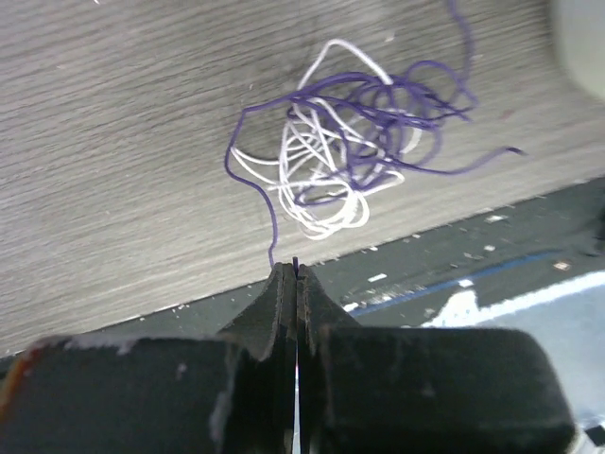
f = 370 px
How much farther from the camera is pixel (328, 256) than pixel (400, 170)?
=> about 0.034 m
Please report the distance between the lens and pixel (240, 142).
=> about 0.191 m
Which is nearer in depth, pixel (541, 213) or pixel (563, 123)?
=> pixel (563, 123)
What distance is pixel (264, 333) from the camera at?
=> about 0.081 m
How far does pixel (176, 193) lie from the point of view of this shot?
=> about 0.202 m
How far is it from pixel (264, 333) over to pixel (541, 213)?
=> about 0.260 m
